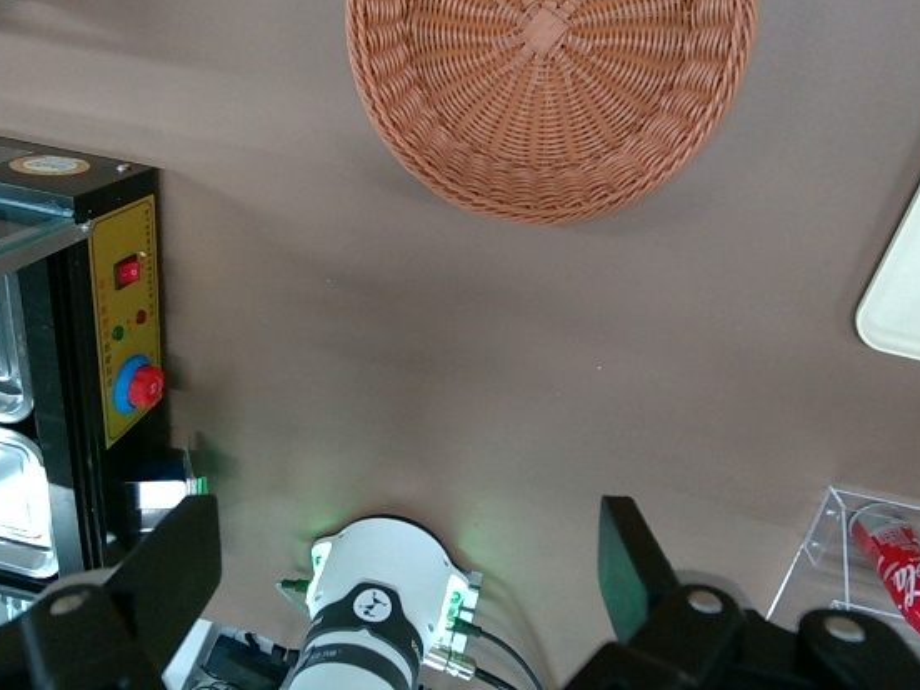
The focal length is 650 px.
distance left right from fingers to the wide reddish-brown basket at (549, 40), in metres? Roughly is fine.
Relative to the jaws, the side-to-side position of the wide reddish-brown basket is 0.08 m right.

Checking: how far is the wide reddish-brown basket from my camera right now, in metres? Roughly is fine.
From the look of it, the wide reddish-brown basket is 0.51 m from the camera.

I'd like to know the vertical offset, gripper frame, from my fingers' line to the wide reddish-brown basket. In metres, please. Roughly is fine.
To bring the jaws onto the wide reddish-brown basket vertically in the wrist view, the gripper should travel 0.20 m up.

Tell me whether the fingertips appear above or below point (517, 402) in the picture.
In the picture, the fingertips are below point (517, 402).

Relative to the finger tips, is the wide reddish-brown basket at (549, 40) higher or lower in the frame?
In the frame, the wide reddish-brown basket at (549, 40) appears higher than the finger tips.

